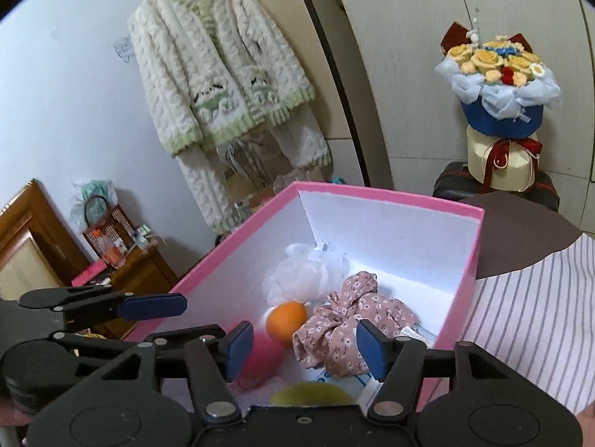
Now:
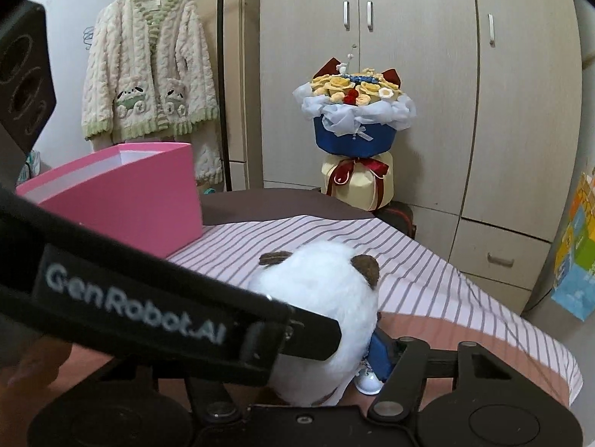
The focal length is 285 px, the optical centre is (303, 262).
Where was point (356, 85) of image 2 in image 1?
[505, 61]
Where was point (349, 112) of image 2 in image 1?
[513, 95]
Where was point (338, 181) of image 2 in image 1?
[497, 163]
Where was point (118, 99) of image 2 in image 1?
[195, 104]
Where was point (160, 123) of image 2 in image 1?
[256, 117]
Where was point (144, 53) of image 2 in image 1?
[207, 46]
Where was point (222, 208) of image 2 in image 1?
hidden
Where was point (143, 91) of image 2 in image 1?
[223, 87]
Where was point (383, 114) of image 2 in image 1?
[542, 96]
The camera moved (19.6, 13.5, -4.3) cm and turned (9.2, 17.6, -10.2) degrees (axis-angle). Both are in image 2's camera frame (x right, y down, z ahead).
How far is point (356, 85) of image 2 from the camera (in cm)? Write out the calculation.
Match in image 1: (505, 61)
Lens distortion: too large to triangulate
Estimated depth ≈ 53.6 cm
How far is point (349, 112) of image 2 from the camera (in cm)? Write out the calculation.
Match in image 1: (513, 95)
Lens distortion: too large to triangulate
Estimated depth ≈ 51.8 cm
